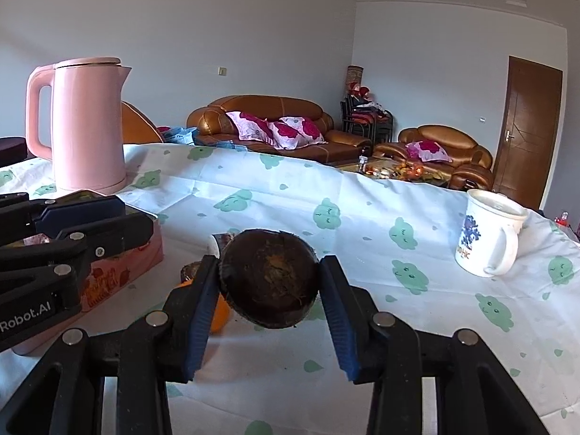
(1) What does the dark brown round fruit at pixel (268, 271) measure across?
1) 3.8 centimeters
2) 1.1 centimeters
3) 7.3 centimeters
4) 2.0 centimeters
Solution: 1)
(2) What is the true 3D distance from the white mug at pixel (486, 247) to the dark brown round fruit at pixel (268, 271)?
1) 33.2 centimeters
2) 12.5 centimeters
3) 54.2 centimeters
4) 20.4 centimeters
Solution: 1)
